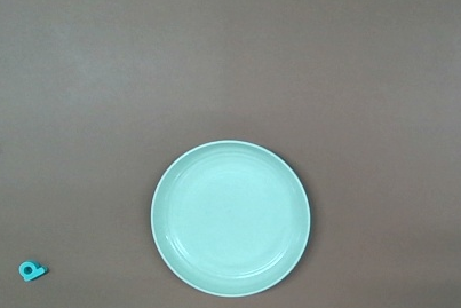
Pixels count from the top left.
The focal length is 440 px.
> How much distance separates the camera from the green plate at x=230, y=218? In cm, please. A rough figure will do.
~57 centimeters.
> Can you estimate how wide the green plate at x=230, y=218 actually is? In cm, please. A rough figure will do.
~20 centimeters.
